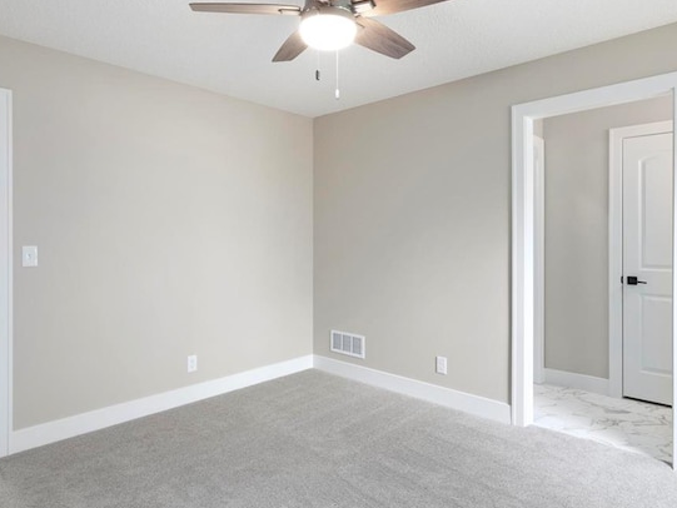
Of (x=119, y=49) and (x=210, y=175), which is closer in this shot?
(x=119, y=49)

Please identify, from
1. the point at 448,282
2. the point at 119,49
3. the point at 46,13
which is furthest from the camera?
the point at 448,282

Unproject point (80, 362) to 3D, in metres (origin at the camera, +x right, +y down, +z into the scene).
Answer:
(-1.72, 0.72, 3.00)

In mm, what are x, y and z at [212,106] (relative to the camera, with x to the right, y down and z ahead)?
(-1032, -1199, 3690)

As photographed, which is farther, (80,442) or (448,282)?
(448,282)

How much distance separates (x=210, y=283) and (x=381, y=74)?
2.10 m

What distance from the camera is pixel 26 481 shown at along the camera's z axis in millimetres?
2394

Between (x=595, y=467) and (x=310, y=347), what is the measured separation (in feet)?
8.68

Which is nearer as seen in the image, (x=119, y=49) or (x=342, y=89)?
(x=119, y=49)

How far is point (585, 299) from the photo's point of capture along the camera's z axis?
396cm

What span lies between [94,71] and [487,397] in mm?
3564

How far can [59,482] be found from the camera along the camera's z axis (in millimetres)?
2389

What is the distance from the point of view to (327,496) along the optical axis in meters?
2.30

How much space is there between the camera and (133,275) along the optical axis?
3.26 meters

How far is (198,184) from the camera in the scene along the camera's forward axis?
11.9 ft

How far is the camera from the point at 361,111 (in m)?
4.12

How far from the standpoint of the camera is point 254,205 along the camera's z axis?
4068 mm

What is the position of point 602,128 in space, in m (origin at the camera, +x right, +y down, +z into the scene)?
(2.18, -1.04, 3.82)

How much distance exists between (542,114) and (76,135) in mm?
3082

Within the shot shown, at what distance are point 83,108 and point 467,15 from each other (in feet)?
8.06

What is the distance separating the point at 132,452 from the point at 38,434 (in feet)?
2.04

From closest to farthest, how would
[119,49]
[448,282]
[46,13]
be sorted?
[46,13] → [119,49] → [448,282]

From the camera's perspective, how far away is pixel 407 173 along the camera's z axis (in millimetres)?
3804
